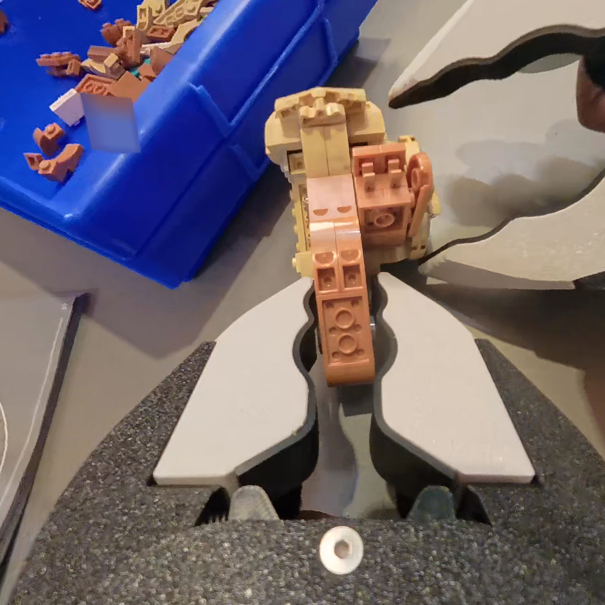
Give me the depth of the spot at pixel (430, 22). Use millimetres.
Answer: About 211 mm.
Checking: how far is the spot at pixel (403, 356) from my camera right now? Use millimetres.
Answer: About 86 mm.
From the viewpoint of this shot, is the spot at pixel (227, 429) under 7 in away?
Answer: Yep.
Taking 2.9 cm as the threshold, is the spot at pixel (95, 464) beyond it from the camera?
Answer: Yep.
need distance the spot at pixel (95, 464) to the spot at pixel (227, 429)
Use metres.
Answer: About 0.023 m.
